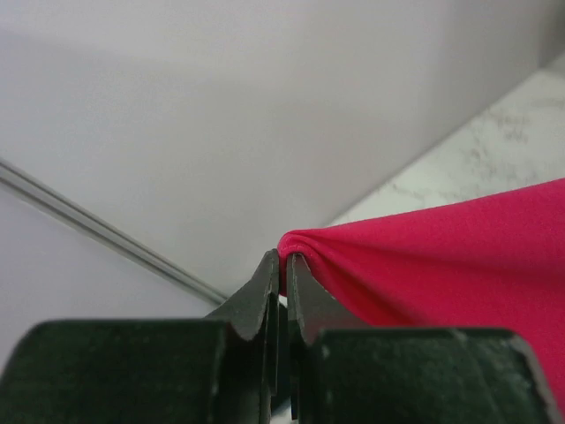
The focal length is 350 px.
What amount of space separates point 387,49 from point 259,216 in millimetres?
425

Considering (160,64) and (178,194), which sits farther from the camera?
(178,194)

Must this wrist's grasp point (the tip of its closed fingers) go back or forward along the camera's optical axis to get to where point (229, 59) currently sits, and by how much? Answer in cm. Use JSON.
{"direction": "forward", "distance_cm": 41.7}

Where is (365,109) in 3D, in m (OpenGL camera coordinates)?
(0.158, 0.211, -0.700)

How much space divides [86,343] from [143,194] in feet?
2.243

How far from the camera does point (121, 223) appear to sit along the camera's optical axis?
27.01 inches

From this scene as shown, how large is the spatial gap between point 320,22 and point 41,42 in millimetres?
419

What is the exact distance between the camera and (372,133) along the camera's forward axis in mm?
741

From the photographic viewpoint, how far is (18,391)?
30mm

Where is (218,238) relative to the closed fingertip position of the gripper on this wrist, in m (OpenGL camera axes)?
(-0.156, -0.039, -0.638)

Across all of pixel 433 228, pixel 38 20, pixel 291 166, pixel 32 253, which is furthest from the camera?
pixel 291 166

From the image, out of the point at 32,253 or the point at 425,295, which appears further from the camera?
the point at 32,253

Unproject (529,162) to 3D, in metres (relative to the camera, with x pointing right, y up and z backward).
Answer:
(0.472, 0.100, -0.669)

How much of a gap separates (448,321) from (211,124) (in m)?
0.547

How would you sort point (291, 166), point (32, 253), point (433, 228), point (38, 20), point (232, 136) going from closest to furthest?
point (433, 228), point (38, 20), point (32, 253), point (232, 136), point (291, 166)

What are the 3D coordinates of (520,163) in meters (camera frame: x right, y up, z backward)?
(0.460, 0.098, -0.677)

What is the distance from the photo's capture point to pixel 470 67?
71.3cm

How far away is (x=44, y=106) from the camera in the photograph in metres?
0.525

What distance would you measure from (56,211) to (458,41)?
819 mm

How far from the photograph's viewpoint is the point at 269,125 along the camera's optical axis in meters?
0.658

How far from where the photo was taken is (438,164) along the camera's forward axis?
0.783 m

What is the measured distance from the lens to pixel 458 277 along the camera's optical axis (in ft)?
0.536

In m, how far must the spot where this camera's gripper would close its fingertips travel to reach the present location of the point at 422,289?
0.072

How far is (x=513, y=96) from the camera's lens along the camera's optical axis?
0.771 metres

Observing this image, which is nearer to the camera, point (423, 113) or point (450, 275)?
point (450, 275)

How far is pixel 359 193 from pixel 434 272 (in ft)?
2.242

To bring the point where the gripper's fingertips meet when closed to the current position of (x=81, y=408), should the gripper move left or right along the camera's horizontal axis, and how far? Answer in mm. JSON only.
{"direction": "left", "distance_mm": 16}
